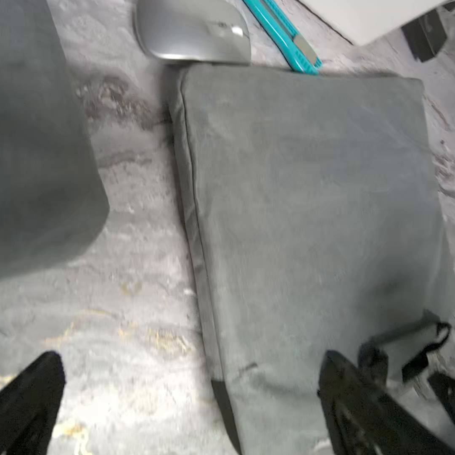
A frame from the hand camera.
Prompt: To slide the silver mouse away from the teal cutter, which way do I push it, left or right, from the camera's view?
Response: Left.

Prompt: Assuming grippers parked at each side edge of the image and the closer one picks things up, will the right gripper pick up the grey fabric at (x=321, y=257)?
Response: Yes.

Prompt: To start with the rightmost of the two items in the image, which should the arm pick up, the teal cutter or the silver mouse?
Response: The teal cutter.

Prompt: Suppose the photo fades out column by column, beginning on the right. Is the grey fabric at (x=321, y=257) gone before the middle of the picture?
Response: Yes.

